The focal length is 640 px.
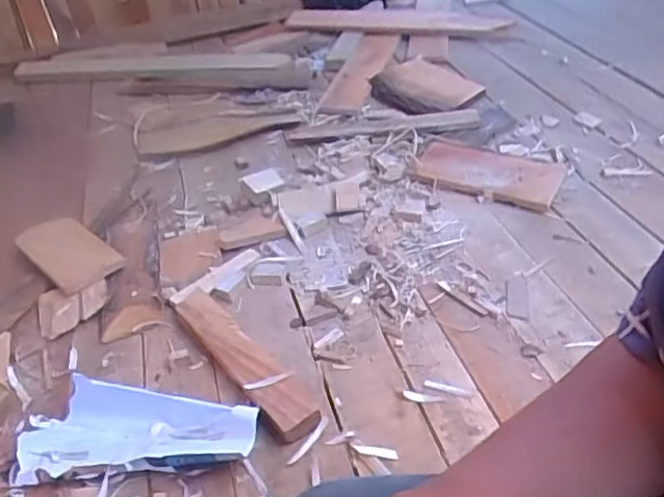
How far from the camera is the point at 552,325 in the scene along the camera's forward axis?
81.7cm

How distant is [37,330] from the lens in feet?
2.899

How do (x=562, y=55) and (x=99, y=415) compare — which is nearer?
(x=99, y=415)

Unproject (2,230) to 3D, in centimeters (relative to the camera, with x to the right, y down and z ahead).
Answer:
(-60.8, -3.4, 118.1)

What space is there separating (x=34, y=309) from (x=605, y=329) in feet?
2.547

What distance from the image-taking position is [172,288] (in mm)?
911

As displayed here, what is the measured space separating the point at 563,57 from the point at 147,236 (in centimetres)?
107.8

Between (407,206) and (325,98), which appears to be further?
(325,98)

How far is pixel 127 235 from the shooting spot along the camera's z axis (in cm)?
102.9

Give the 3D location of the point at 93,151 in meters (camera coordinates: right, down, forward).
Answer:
(-0.502, -0.204, 1.343)

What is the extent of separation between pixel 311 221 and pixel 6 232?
1.935ft

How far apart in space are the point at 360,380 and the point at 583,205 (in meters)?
0.498

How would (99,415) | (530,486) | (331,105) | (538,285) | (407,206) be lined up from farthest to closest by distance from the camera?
(331,105), (407,206), (538,285), (99,415), (530,486)

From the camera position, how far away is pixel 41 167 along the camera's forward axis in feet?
4.433

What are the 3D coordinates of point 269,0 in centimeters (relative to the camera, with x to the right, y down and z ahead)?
(-20.2, -79.7, 205.2)

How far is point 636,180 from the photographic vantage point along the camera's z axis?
1.073 meters

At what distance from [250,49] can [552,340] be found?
127.3 centimetres

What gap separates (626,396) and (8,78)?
1.701 m

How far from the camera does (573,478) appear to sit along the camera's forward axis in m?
0.330

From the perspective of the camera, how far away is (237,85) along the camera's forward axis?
1528mm

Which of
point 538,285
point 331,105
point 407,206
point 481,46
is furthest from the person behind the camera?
point 481,46

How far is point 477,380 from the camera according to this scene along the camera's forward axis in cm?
76.1

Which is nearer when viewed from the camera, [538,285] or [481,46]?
[538,285]
